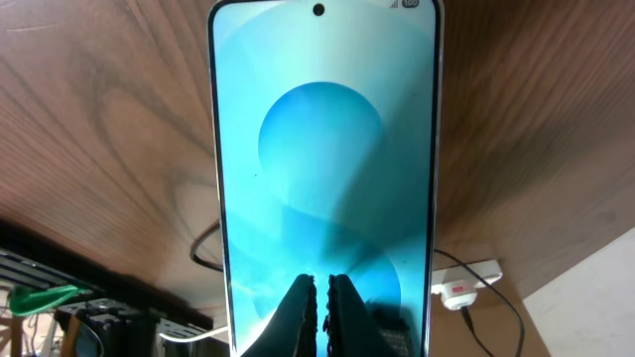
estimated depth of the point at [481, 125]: 25.0cm.
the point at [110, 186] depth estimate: 25.3cm.
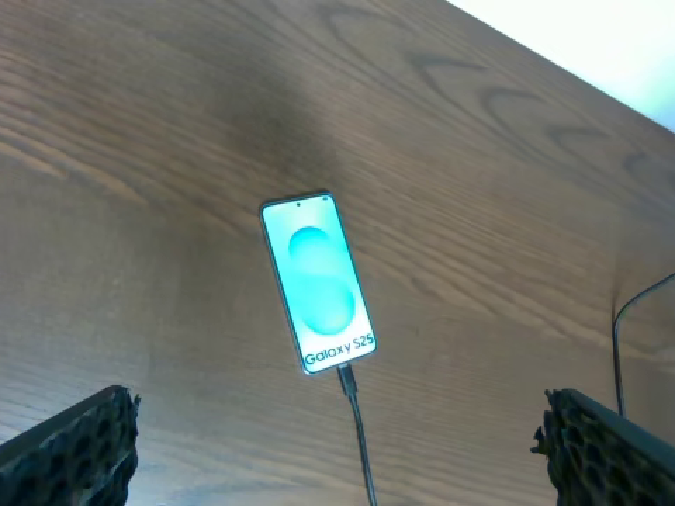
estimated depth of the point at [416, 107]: 48.0cm.
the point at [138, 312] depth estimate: 33.7cm.
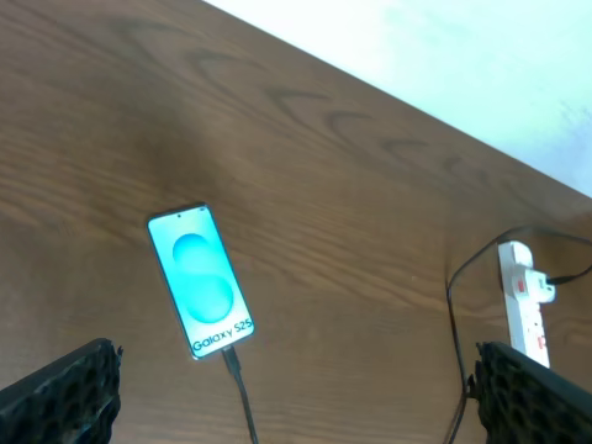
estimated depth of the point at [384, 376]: 48.4cm.
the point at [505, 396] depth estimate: 8.1cm.
